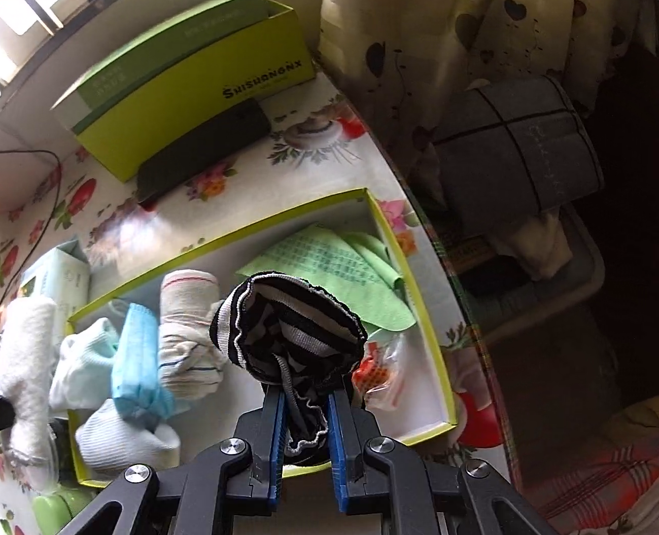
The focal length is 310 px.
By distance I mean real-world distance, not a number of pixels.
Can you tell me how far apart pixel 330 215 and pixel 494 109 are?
41.4cm

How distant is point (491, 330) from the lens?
479mm

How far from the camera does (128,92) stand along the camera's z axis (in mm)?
236

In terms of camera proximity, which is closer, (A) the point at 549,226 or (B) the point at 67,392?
(B) the point at 67,392

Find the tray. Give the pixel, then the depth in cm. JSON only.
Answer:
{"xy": [410, 285], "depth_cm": 17.1}

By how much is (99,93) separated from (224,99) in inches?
5.57

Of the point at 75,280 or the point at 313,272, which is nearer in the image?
the point at 313,272

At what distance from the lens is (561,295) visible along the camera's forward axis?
1.531 ft

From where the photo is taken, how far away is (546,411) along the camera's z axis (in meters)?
0.542

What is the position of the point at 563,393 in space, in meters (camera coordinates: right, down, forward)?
(0.572, 0.273, 0.546)

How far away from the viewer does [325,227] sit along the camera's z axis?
0.213 meters

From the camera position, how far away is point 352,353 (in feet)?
0.373

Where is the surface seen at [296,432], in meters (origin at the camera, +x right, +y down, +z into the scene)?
(-0.011, 0.057, 0.098)

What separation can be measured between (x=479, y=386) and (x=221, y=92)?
36.1 centimetres

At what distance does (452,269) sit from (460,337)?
0.162ft

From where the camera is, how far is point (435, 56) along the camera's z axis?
0.278 meters

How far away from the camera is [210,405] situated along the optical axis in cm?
18.5

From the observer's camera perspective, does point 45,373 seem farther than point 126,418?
No
